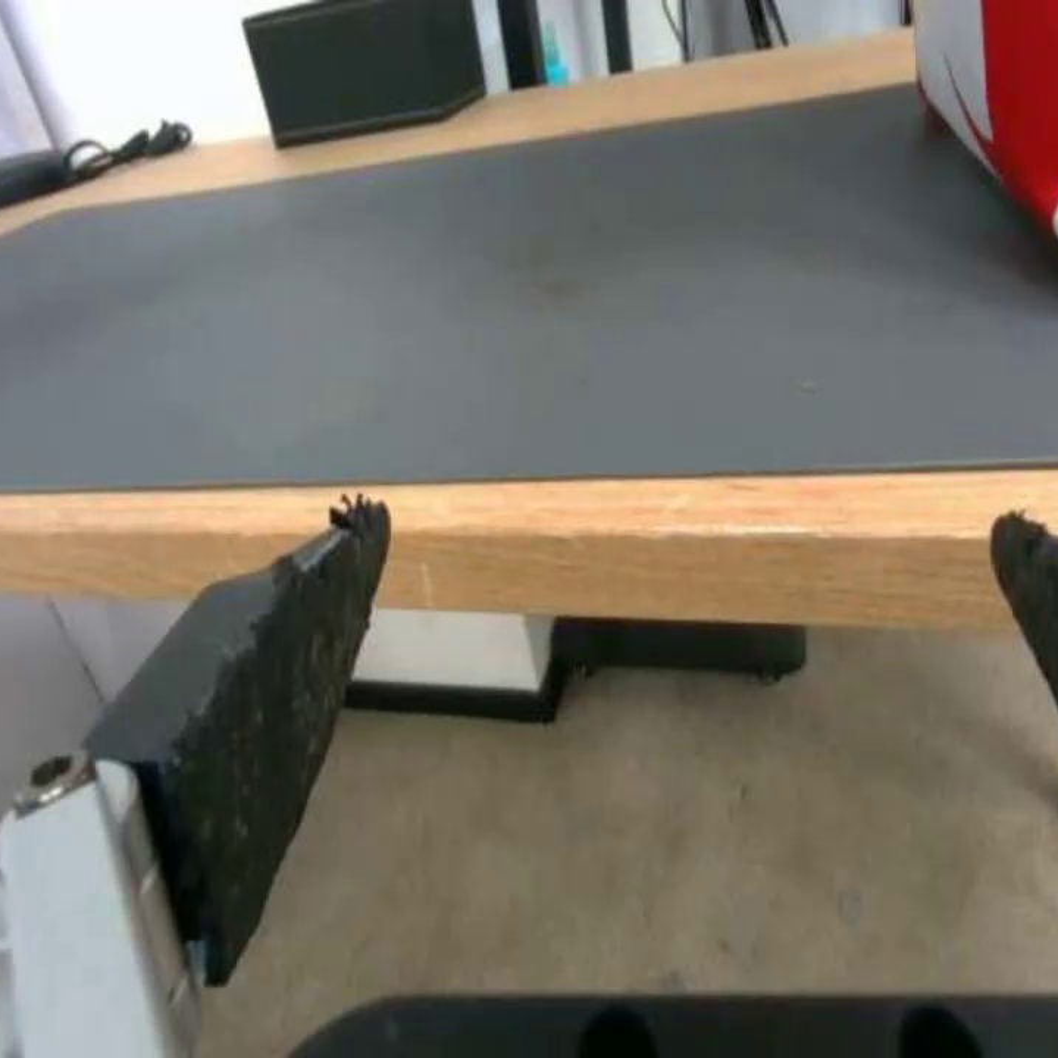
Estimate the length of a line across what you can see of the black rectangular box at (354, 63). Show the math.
True size ≈ 22.7 cm
Opposite edges: (259, 80), (478, 43)
Size in the image = √((478 − 259)² + (80 − 43)²) = 222 px
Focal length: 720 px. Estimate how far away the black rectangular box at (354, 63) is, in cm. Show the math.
Depth = focal length × true size / size in the image = 720 × 22.7 / 222 = 73.6 cm
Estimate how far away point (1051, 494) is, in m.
0.190
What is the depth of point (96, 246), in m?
0.563
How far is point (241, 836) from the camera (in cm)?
8.3
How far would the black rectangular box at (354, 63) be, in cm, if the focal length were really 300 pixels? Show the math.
Depth = focal length × true size / size in the image = 300 × 22.7 / 222 = 30.7 cm
